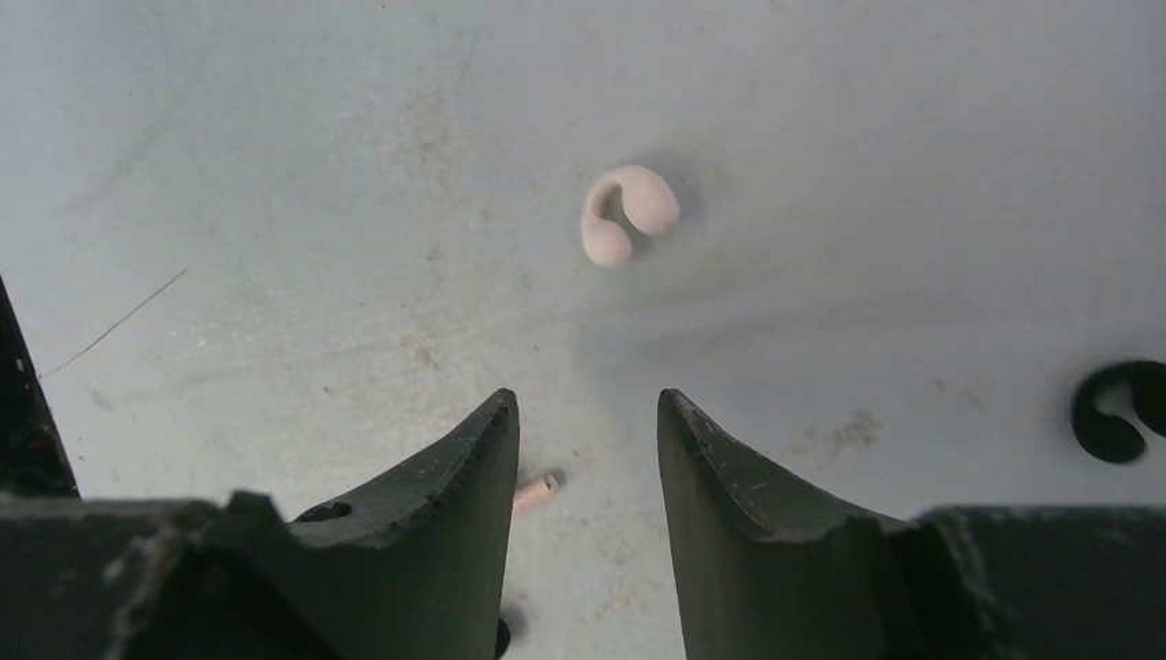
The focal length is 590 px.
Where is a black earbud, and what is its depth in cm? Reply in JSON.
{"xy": [1103, 436], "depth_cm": 14.6}
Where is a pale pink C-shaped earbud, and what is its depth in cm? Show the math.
Location: (653, 204)
Opposite edges: (583, 243), (664, 180)
Span in pixels = √((664 − 583)² + (243 − 180)²) = 103 px
Physical span ≈ 2.7 cm
Depth = focal length × physical span ÷ span in pixels = 590 × 2.7 ÷ 103 = 15.5 cm
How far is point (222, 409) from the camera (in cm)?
19.6
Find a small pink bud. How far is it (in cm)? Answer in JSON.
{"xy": [536, 491], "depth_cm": 17.9}
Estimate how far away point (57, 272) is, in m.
0.198
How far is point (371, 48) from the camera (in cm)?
16.6
